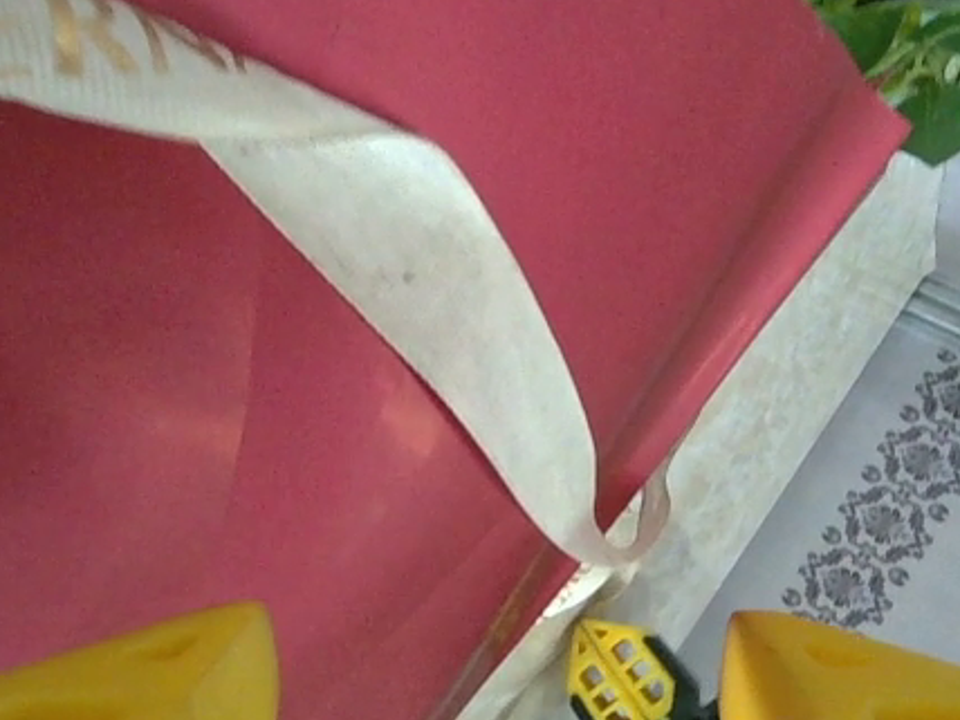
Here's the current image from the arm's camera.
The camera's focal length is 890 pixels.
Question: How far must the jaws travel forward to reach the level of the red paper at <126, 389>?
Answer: Approx. 1.3 in.

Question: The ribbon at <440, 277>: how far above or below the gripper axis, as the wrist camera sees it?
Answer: Up 0.8 in.

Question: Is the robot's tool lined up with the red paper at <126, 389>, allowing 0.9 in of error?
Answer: No.

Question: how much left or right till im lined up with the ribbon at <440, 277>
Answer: Left 0.4 in.

